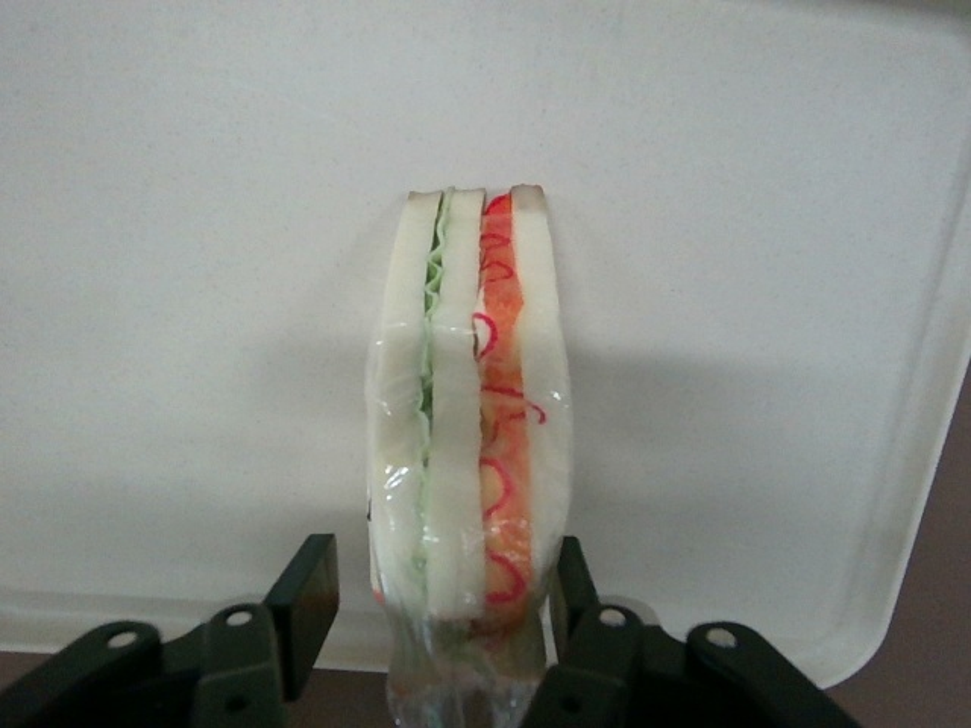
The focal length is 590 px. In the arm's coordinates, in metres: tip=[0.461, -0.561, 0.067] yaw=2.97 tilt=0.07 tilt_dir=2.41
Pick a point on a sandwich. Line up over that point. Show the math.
Sandwich: at (471, 423)
Spot straight below the gripper: (445, 560)
Error right in the picture ≈ 0.007 m
Error up in the picture ≈ 0.041 m
Picture right, in the arm's axes = (cos(yaw), sin(yaw)) = (cos(2.97), sin(2.97)) = (-0.985, 0.171)
Picture up, in the arm's axes = (-sin(yaw), cos(yaw)) = (-0.171, -0.985)
Move = error right × picture right + error up × picture up = 0.007 × (-0.985, 0.171) + 0.041 × (-0.171, -0.985) = (-0.014, -0.039) m
Goal = tip + move = (0.461, -0.561) + (-0.014, -0.039) = (0.447, -0.600) m
Distance to move = √((-0.014)² + (-0.039)²) = 0.041 m
Lined up already (within 0.02 m)? 0.041 ≥ 0.02, so no
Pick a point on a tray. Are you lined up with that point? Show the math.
Tray: at (229, 226)
Spot straight below the gripper: (445, 560)
Error right in the picture ≈ -0.073 m
Error up in the picture ≈ 0.093 m
Picture right, in the arm's axes = (cos(yaw), sin(yaw)) = (cos(2.97), sin(2.97)) = (-0.985, 0.171)
Picture up, in the arm's axes = (-sin(yaw), cos(yaw)) = (-0.171, -0.985)
Move = error right × picture right + error up × picture up = -0.073 × (-0.985, 0.171) + 0.093 × (-0.171, -0.985) = (0.056, -0.104) m
Goal = tip + move = (0.461, -0.561) + (0.056, -0.104) = (0.517, -0.665) m
Distance to move = √(0.056² + (-0.104)²) = 0.118 m
Lined up (within 0.02 m)? 0.118 ≥ 0.02, so no
